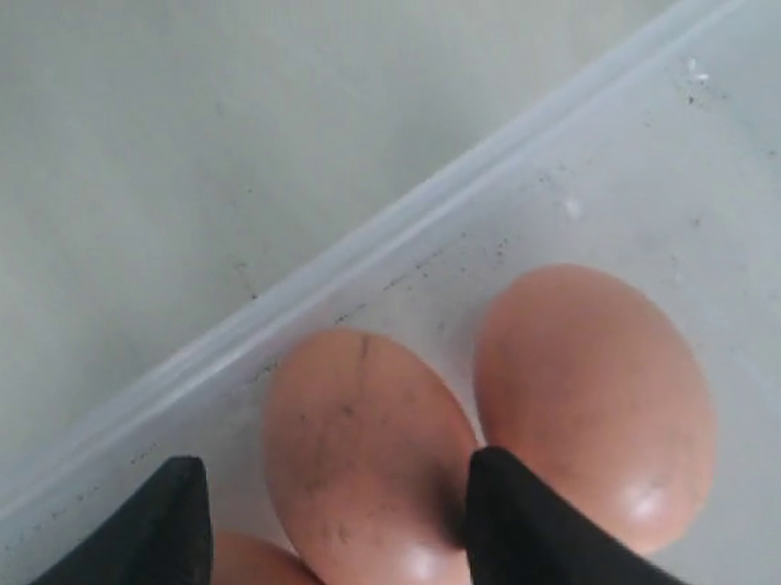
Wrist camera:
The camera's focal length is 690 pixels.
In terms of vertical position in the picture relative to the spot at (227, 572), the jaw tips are further up.
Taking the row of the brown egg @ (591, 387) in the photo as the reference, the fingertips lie below it.
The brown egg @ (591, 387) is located 53 millimetres from the end effector's fingertips.
